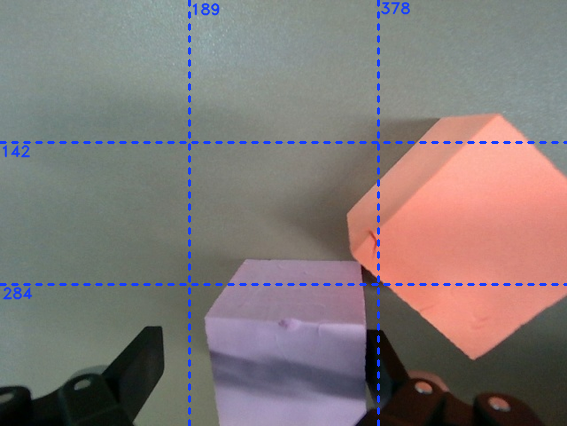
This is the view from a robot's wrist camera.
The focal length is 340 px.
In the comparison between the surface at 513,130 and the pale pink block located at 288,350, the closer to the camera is the surface at 513,130.
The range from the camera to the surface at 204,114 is 17.2 centimeters.
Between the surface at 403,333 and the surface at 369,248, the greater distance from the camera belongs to the surface at 403,333.
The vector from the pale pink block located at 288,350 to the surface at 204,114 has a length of 11.7 centimeters.
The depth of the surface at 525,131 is 15.1 centimeters.
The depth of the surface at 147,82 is 17.2 centimeters.
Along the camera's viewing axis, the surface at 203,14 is 15.9 centimeters out.
